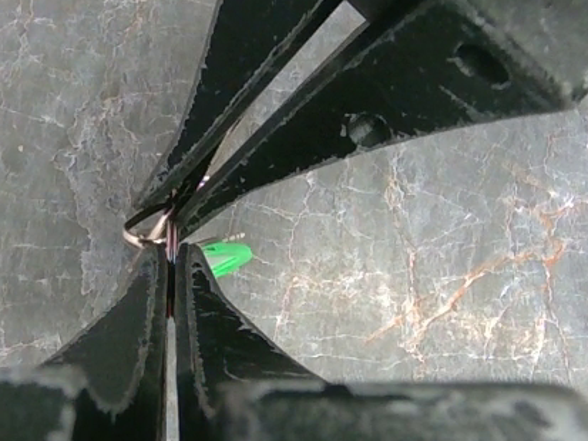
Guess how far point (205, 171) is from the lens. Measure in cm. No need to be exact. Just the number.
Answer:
15
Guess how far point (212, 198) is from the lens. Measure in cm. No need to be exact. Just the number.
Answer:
15
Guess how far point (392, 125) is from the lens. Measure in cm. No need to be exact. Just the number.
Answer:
11
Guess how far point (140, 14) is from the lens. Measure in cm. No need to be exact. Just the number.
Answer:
30
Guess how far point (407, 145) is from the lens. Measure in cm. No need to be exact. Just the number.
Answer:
32
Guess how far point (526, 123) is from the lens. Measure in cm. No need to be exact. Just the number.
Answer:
33
